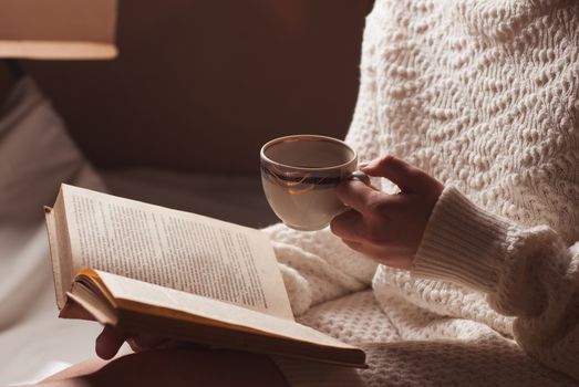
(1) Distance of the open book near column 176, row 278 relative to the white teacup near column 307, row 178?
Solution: 0.130 meters
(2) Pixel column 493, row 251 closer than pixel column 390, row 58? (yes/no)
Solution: Yes
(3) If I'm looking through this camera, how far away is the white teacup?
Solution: 0.864 meters
